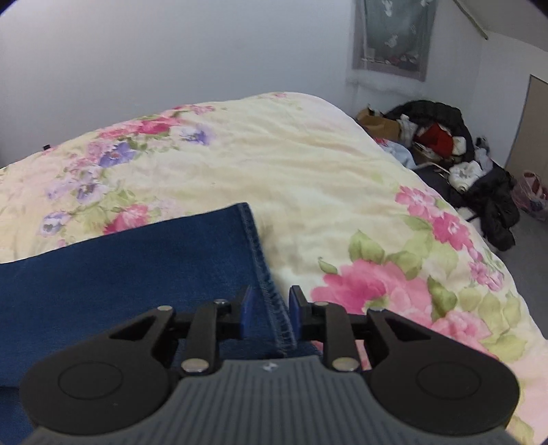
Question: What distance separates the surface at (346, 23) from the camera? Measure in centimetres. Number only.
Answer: 135

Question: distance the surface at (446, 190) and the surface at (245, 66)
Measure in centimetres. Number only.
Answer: 149

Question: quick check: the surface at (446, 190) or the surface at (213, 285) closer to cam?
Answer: surface at (213, 285)

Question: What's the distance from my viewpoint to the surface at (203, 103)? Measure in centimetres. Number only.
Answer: 67

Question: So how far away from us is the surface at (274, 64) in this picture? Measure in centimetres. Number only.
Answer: 149

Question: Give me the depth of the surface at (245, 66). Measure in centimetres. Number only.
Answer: 145

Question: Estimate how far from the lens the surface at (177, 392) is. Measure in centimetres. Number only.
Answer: 4

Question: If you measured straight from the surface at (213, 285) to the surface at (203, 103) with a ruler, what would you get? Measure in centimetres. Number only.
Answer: 63

